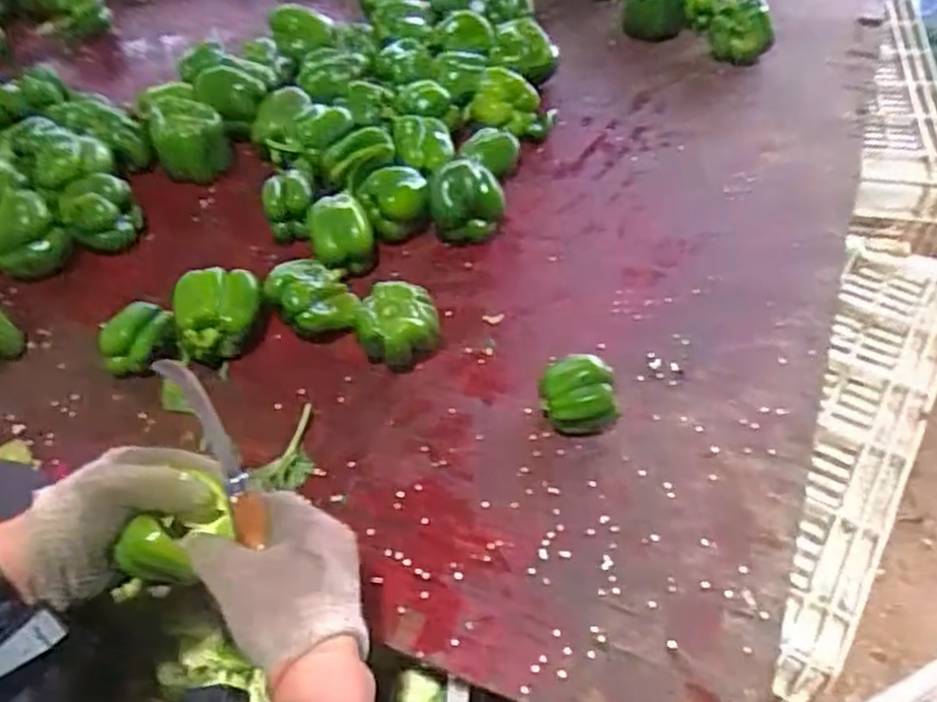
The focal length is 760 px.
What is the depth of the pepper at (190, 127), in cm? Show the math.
Edge pixels: (170, 82), (205, 184)
True span ≈ 13.1 cm
Apparent span = √((205 - 170)² + (184 - 82)²) = 108 px
Depth = focal length × true span / apparent span = 760 × 13.1 / 108 = 92.2 cm
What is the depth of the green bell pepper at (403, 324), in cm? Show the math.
Edge pixels: (398, 280), (398, 369)
True span ≈ 8.3 cm
Apparent span = 369 - 280 = 89 px
Depth = focal length × true span / apparent span = 760 × 8.3 / 89 = 70.9 cm
